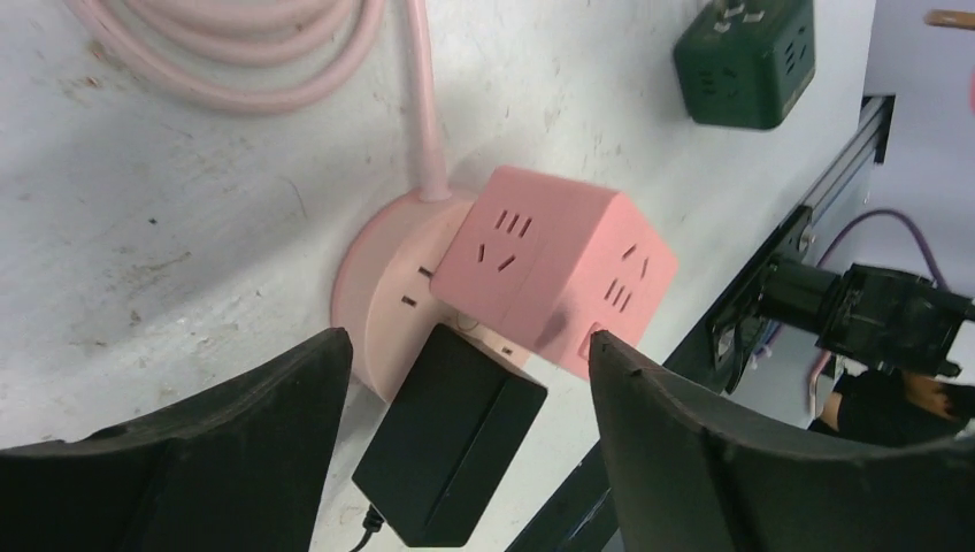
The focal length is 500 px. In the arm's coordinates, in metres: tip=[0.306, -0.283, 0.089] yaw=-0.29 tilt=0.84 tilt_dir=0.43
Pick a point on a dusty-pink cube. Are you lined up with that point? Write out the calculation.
Dusty-pink cube: pixel (557, 269)
Where the gripper would land if lowered vertically: (389, 292)
Offset right in the image ≈ 0.032 m
Offset up in the image ≈ 0.017 m
Image right, in the arm's axes = (cos(yaw), sin(yaw)) = (cos(-0.29), sin(-0.29)) = (0.958, -0.286)
Image up, in the arm's axes = (-sin(yaw), cos(yaw)) = (0.286, 0.958)
Move = offset right × image right + offset up × image up = 0.032 × (0.958, -0.286) + 0.017 × (0.286, 0.958) = (0.036, 0.007) m
New position = tip + move = (0.306, -0.283) + (0.036, 0.007) = (0.342, -0.276) m
Distance to move = √(0.036² + 0.007²) = 0.037 m
Lined up (within 0.02 m)? 0.037 ≥ 0.02, so no
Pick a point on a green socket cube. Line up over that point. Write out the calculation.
Green socket cube: pixel (746, 46)
Where the gripper would land if lowered vertically: (389, 292)
Offset right in the image ≈ 0.212 m
Offset up in the image ≈ 0.091 m
Image right, in the arm's axes = (cos(yaw), sin(yaw)) = (cos(-0.29), sin(-0.29)) = (0.958, -0.286)
Image up, in the arm's axes = (-sin(yaw), cos(yaw)) = (0.286, 0.958)
Move = offset right × image right + offset up × image up = 0.212 × (0.958, -0.286) + 0.091 × (0.286, 0.958) = (0.229, 0.027) m
New position = tip + move = (0.306, -0.283) + (0.229, 0.027) = (0.535, -0.256) m
Distance to move = √(0.229² + 0.027²) = 0.231 m
Lined up before the move (within 0.02 m)? 0.231 ≥ 0.02, so no
